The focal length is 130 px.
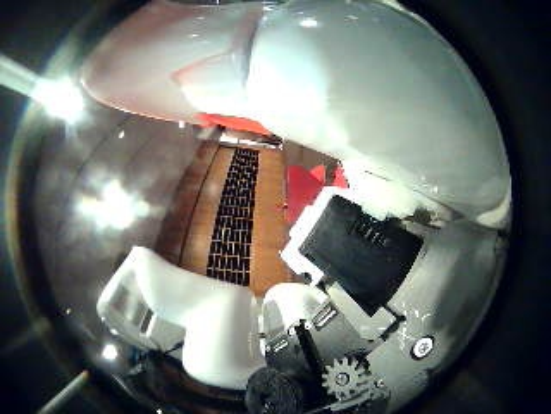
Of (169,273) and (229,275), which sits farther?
(229,275)

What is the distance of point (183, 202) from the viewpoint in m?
2.63

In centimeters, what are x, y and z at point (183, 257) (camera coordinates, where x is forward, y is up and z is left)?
(210.7, -104.6, 179.9)

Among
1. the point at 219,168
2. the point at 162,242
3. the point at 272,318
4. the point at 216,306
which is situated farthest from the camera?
the point at 219,168

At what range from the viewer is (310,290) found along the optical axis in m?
0.20

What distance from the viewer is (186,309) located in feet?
0.35

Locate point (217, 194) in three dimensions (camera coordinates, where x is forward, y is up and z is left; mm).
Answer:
(3036, 250, 1412)

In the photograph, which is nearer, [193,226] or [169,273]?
[169,273]

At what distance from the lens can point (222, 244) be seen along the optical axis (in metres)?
2.55

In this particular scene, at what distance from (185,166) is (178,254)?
209.8 cm

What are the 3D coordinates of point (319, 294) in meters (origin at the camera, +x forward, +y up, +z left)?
(0.200, -0.162, -0.079)

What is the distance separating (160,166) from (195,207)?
1.17 m

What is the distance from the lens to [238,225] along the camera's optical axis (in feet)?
9.36

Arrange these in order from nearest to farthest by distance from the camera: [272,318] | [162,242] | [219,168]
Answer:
[272,318] → [162,242] → [219,168]

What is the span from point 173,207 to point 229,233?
1.46 metres

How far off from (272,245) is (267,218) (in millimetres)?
666

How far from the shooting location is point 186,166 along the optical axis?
2.89 m

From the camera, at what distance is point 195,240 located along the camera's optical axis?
2363 mm

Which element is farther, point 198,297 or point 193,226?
point 193,226

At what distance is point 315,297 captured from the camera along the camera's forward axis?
0.622 feet

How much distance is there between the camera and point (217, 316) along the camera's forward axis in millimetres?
109

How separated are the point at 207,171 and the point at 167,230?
1.81m

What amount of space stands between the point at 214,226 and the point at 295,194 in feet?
7.61
